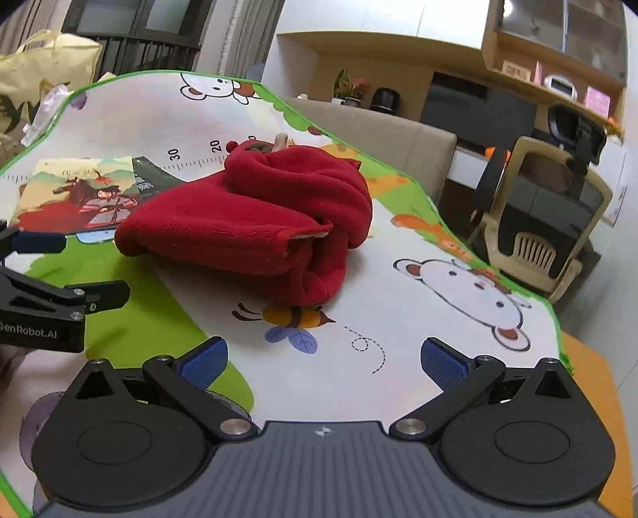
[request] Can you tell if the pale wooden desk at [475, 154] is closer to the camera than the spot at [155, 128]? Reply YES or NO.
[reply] NO
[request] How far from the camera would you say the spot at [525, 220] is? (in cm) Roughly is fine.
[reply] 93cm
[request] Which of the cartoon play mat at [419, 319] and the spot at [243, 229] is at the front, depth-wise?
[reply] The spot at [243, 229]
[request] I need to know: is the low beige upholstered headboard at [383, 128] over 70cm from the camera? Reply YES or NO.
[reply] YES
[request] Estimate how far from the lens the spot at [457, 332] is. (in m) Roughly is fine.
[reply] 0.27m
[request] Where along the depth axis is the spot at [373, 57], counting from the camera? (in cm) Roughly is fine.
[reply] 178cm
